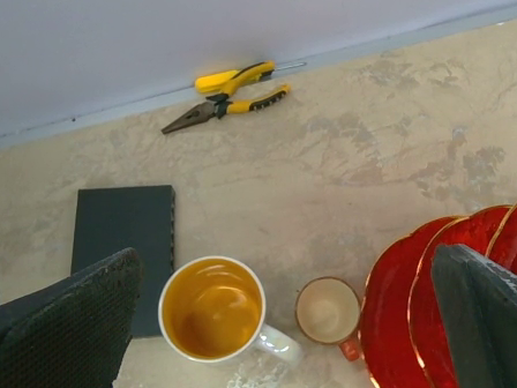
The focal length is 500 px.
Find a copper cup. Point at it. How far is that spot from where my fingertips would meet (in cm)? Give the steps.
Where the fingertips would meet: at (295, 257), depth: about 14.8 cm
Copper cup: at (328, 310), depth: about 53.1 cm
Ahead = object depth - fingertip depth = 53.1 - 14.8 = 38.3 cm
Right of the fingertips: about 1.5 cm
Down from the fingertips: about 12.1 cm
Straight-line distance = sqrt(ahead^2 + right^2 + down^2) = sqrt(38.3^2 + 1.5^2 + 12.1^2) = 40.2 cm
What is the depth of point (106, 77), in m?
0.580
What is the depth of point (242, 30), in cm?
59.2
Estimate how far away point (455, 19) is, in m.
0.708
